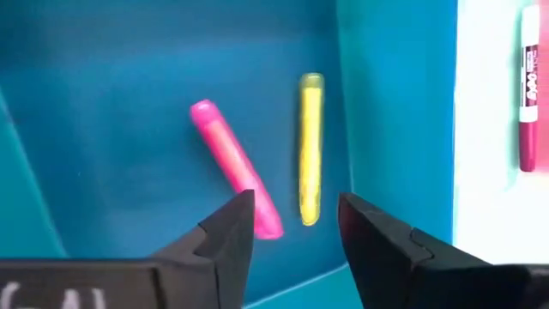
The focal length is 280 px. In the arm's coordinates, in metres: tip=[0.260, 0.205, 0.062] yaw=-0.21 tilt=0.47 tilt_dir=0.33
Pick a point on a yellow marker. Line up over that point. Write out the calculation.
Yellow marker: pixel (311, 80)
Going straight down, the gripper lands at: (259, 182)
Offset right in the picture: about 0.031 m
Offset up in the picture: about 0.057 m
Picture right, in the arm's axes = (cos(yaw), sin(yaw)) = (cos(-0.21), sin(-0.21)) = (0.978, -0.208)
Picture up, in the arm's axes = (-sin(yaw), cos(yaw)) = (0.208, 0.978)
Move = offset right * picture right + offset up * picture up = 0.031 * (0.978, -0.208) + 0.057 * (0.208, 0.978) = (0.042, 0.049) m
Target = tip + move = (0.260, 0.205) + (0.042, 0.049) = (0.302, 0.254) m
Distance to move = sqrt(0.042^2 + 0.049^2) = 0.065 m
Already lined up (within 0.02 m)? 0.065 >= 0.02, so no
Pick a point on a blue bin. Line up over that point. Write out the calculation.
Blue bin: pixel (113, 183)
Going straight down, the gripper lands at: (259, 182)
Offset right in the picture: about -0.072 m
Offset up in the picture: about 0.005 m
Picture right, in the arm's axes = (cos(yaw), sin(yaw)) = (cos(-0.21), sin(-0.21)) = (0.978, -0.208)
Picture up, in the arm's axes = (-sin(yaw), cos(yaw)) = (0.208, 0.978)
Move = offset right * picture right + offset up * picture up = -0.072 * (0.978, -0.208) + 0.005 * (0.208, 0.978) = (-0.069, 0.020) m
Target = tip + move = (0.260, 0.205) + (-0.069, 0.020) = (0.191, 0.225) m
Distance to move = sqrt((-0.069)^2 + 0.020^2) = 0.072 m
Already lined up (within 0.02 m)? 0.072 >= 0.02, so no
